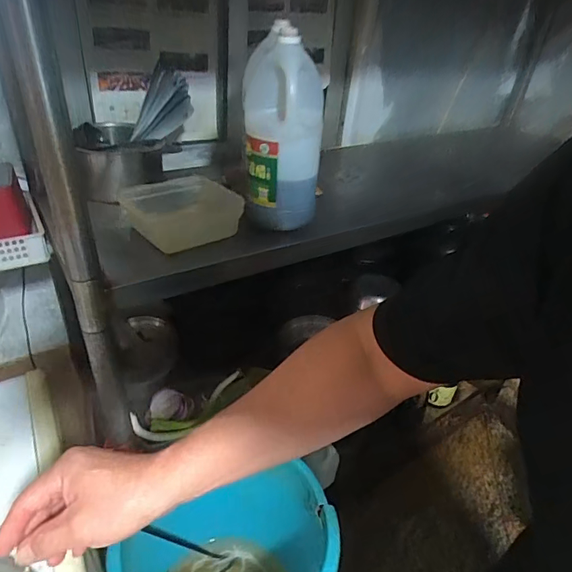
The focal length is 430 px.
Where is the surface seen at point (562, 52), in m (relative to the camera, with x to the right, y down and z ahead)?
(0.776, -0.653, 1.217)

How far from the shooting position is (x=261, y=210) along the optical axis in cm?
68.7

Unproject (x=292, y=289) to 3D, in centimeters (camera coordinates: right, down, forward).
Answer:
(1.6, 0.9, 108.5)

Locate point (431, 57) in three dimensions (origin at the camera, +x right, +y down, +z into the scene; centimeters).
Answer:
(37.2, -58.4, 111.2)

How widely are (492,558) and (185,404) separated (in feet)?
3.506

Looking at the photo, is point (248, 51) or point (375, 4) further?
point (375, 4)

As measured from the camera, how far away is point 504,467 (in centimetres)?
150.1

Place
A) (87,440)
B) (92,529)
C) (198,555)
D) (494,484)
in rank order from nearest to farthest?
(92,529) < (198,555) < (87,440) < (494,484)

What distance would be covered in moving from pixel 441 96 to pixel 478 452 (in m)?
1.208

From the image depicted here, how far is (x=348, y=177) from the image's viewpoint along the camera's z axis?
93.2cm

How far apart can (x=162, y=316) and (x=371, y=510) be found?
929mm

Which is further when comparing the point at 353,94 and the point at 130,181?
the point at 353,94

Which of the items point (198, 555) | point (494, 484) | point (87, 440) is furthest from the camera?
point (494, 484)

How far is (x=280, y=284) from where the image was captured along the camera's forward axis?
1.061 m

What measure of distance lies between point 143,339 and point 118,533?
645 millimetres

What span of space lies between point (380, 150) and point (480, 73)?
1.366ft

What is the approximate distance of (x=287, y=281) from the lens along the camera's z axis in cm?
106.3

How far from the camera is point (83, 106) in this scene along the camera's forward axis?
78.8 cm

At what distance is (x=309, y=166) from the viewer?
2.163 feet

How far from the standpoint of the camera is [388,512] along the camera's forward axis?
136.6cm

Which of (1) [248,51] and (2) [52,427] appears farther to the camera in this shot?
(1) [248,51]

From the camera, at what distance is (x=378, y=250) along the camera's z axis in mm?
1128

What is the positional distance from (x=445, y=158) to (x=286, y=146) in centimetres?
76.2
